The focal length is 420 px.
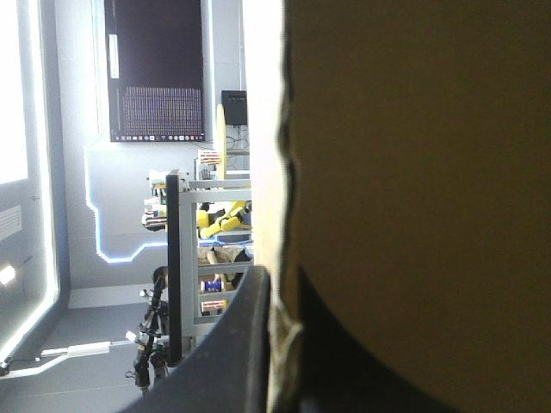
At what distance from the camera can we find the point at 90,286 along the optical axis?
6.284 meters

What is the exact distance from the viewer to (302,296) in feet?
0.315

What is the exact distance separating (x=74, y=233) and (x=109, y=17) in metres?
3.053

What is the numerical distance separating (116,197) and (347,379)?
21.308 ft

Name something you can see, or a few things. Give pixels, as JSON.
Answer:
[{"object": "board", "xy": [413, 172]}]

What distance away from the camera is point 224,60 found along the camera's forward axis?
6024mm

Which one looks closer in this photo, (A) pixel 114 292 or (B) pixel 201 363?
(B) pixel 201 363

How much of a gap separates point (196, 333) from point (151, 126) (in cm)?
438.8

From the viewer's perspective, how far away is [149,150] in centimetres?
612.5

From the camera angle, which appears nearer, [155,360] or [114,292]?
[155,360]

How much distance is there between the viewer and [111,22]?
5.801m

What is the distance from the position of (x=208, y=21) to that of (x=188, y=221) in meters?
4.566

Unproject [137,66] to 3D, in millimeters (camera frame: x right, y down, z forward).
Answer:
(-1859, -1640, 5907)

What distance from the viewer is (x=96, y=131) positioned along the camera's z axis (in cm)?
602.6

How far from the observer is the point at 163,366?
2.298 m

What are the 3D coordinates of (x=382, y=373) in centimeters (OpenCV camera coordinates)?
(1.7, 3.0, 6.8)

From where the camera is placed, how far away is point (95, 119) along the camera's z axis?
19.719 ft

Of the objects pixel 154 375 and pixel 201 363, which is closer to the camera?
pixel 201 363
